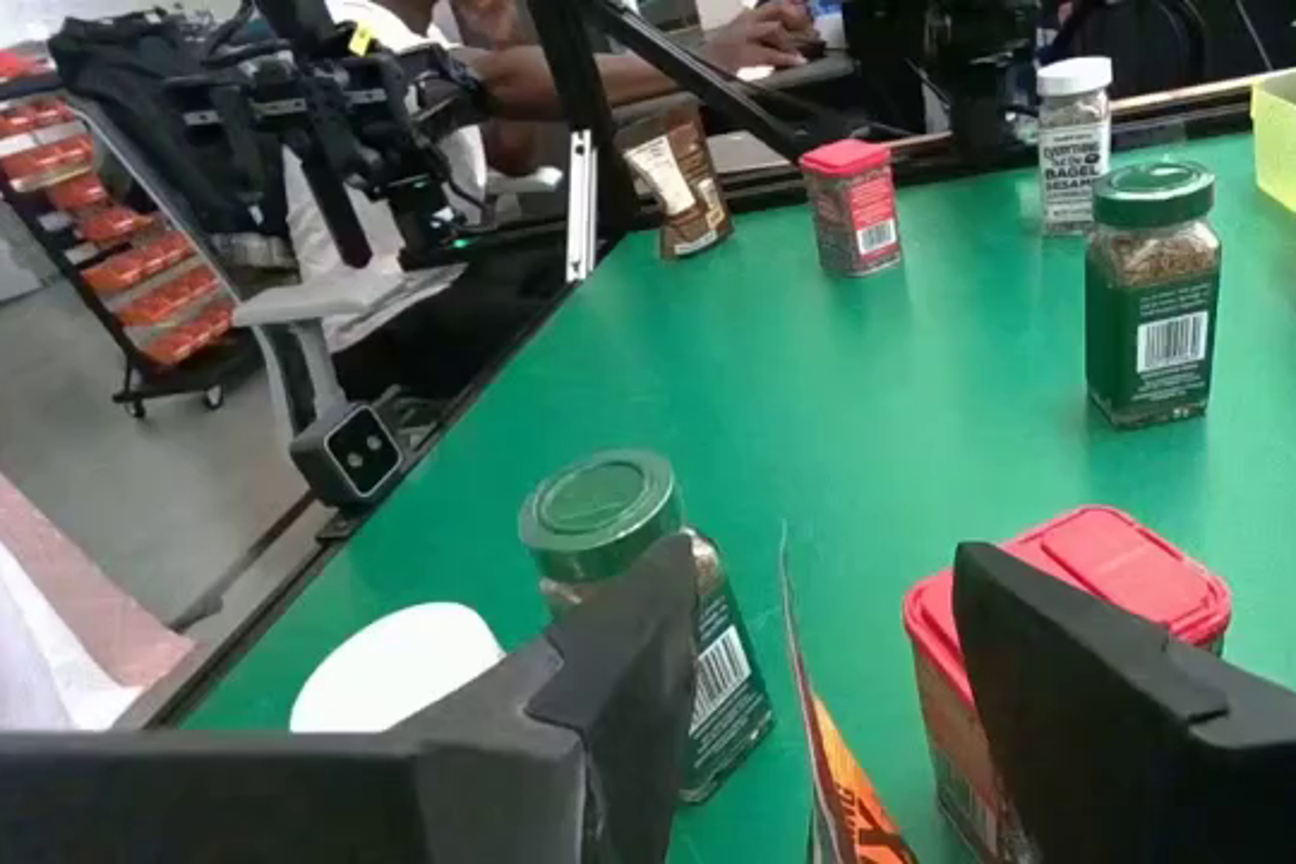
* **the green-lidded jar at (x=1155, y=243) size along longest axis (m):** 0.110
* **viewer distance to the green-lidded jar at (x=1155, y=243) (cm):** 30.5
